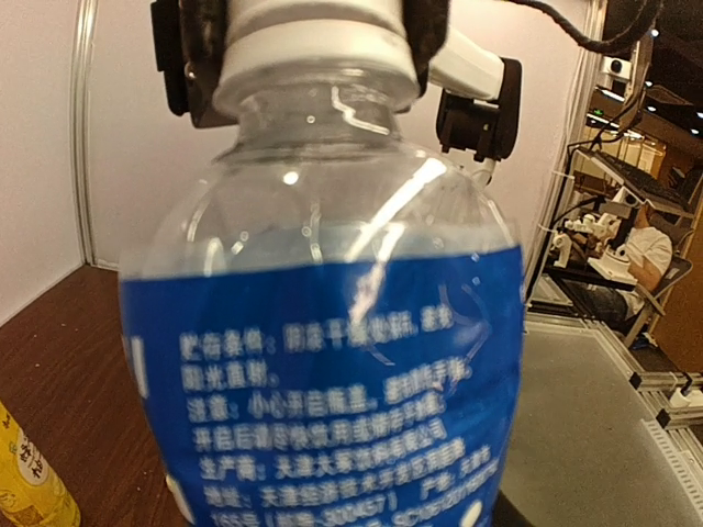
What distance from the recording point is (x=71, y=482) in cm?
27.6

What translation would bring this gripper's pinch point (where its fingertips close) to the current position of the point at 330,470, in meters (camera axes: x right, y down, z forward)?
(-0.005, -0.026, -0.047)

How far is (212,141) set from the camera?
0.639 metres

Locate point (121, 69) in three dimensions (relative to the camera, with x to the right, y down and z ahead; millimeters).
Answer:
(-496, -425, 573)

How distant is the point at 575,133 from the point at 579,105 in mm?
55

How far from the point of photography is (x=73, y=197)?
65.7 cm

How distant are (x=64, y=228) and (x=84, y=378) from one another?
1.419 feet

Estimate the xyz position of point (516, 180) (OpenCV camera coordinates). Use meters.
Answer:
(0.299, -0.181, 0.652)

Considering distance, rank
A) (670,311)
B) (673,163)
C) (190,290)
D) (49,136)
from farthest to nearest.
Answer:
(673,163) → (670,311) → (49,136) → (190,290)

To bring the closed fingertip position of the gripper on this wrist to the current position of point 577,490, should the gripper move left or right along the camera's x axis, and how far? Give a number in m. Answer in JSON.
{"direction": "right", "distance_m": 0.280}

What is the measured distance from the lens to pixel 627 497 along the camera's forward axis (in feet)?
1.145

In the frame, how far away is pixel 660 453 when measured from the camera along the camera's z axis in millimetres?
416

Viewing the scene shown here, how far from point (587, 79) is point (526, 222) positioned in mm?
315

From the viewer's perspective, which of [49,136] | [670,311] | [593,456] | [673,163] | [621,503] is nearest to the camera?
[621,503]

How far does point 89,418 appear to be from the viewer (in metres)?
0.361

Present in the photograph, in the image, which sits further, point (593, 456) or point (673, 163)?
point (673, 163)

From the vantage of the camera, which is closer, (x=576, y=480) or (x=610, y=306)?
(x=576, y=480)

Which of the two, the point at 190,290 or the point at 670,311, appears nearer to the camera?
the point at 190,290

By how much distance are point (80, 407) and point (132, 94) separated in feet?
1.963

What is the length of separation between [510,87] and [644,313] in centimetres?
162.5

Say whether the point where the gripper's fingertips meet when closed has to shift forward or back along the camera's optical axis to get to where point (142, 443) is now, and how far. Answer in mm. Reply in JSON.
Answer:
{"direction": "forward", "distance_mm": 264}

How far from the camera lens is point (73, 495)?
263 millimetres

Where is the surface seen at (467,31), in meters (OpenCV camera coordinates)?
(0.188, -0.431, 0.539)

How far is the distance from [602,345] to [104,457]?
36.75 inches

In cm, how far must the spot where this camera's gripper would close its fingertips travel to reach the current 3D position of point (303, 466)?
5.5

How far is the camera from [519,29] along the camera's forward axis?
0.527 metres

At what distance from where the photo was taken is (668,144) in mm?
2515
